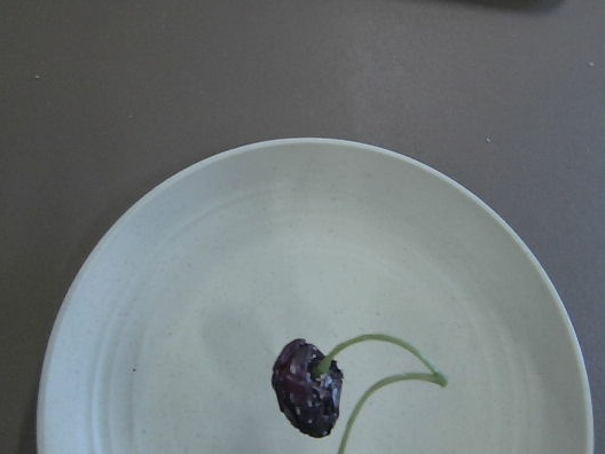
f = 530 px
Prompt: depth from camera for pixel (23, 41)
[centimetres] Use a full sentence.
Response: In this image, the depth of pixel (23, 41) is roughly 26.0 cm.

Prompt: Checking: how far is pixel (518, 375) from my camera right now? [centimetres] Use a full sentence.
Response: The camera is separated from pixel (518, 375) by 22.1 cm.

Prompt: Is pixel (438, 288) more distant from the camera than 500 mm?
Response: no

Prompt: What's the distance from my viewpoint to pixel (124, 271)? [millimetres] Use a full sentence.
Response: Pixel (124, 271) is at a depth of 209 mm.

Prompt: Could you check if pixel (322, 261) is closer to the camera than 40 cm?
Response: yes

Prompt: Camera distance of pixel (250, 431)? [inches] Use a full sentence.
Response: Measured from the camera, pixel (250, 431) is 8.1 in away.

